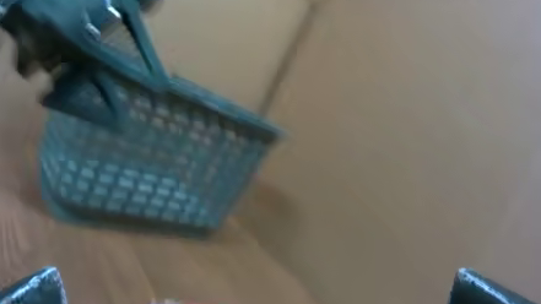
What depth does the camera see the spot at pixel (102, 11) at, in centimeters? 27.4cm
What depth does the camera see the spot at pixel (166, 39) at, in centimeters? 93.2cm
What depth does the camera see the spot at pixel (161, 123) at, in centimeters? 62.1cm
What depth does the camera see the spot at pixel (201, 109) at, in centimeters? 64.3cm
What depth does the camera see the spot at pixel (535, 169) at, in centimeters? 61.3cm
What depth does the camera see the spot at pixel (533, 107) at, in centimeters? 63.8cm
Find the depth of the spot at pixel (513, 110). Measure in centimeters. 65.7cm
